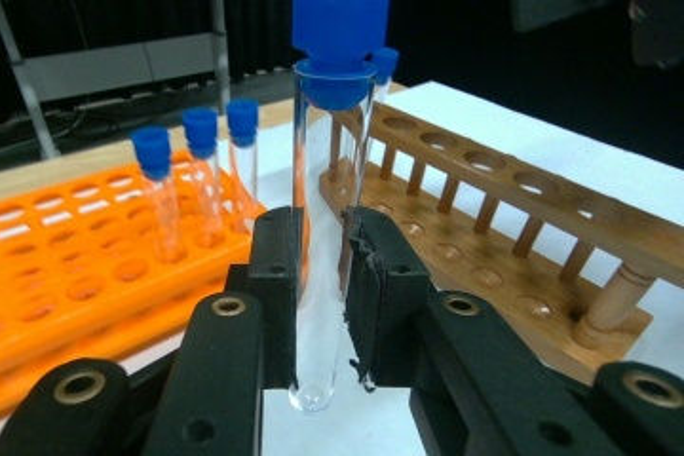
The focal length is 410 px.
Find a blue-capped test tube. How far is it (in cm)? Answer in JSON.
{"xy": [244, 109], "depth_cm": 19.8}
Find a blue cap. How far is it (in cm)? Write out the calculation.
Position in the image: (151, 137)
Endpoints: (151, 128), (151, 179)
Size in the image = 179 - 128 = 51 px
Physical size ≈ 2.2 cm
Distance = focal length · physical size / size in the image = 410 · 2.2 / 51 = 17.7 cm
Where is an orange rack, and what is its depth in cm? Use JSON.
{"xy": [27, 285], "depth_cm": 20.3}
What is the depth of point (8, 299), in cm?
19.4
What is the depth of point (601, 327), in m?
0.208
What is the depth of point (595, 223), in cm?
18.6
